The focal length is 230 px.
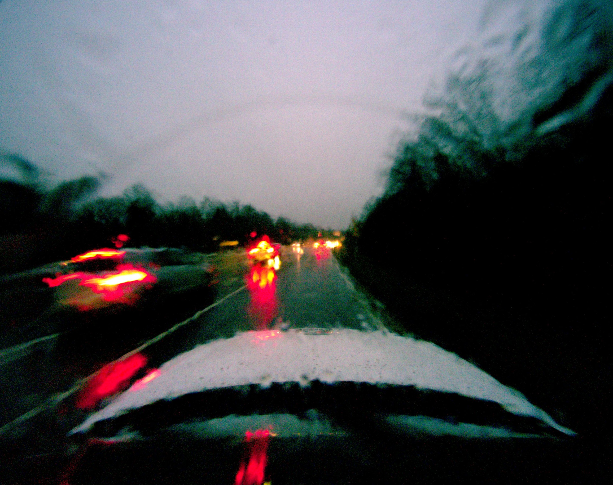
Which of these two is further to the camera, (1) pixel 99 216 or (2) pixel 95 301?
(1) pixel 99 216

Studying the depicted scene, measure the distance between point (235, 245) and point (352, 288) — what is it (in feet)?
92.7

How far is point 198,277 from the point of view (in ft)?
22.5

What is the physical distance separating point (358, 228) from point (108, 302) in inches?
636

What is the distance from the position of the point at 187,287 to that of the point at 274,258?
37.6 ft

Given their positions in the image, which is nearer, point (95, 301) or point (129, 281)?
point (95, 301)

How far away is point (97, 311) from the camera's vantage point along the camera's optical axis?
405cm

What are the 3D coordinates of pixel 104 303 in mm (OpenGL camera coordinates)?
(-3676, -1103, -4096)

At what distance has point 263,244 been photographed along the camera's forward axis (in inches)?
702

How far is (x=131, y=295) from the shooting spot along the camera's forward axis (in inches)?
172

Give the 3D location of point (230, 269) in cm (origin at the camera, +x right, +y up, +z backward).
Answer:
(-1147, -405, -3288)

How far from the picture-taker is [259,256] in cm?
1772

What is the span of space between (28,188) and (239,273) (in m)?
30.5

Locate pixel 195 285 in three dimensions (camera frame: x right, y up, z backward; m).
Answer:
(-3.31, -1.27, -6.60)

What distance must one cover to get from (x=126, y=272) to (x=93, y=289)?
0.54m

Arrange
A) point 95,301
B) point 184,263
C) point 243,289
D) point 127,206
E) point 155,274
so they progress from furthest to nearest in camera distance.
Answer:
point 127,206 → point 243,289 → point 184,263 → point 155,274 → point 95,301

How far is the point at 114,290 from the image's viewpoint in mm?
4164

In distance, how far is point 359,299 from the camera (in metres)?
6.22

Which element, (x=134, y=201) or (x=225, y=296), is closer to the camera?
(x=225, y=296)

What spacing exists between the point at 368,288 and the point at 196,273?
544 cm

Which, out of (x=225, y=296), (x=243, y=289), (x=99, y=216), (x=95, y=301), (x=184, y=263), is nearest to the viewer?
(x=95, y=301)

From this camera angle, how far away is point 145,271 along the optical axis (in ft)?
15.7

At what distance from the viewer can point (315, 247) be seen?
137 ft
